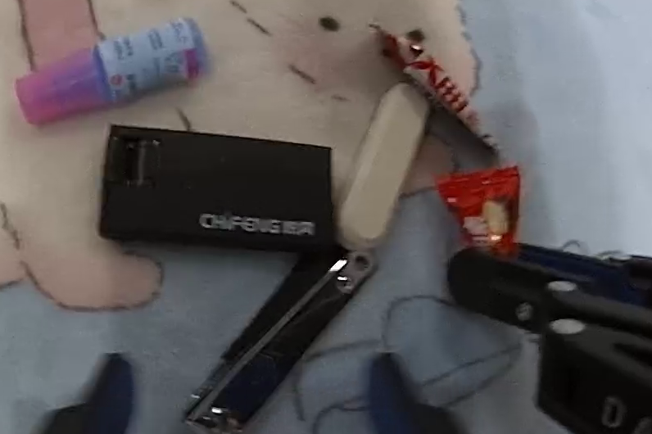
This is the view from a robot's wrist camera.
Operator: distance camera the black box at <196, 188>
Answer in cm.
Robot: Around 14.0 cm.
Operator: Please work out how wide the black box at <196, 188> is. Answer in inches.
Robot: Around 1.3 in.
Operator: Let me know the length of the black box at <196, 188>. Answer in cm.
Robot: Around 6.6 cm.
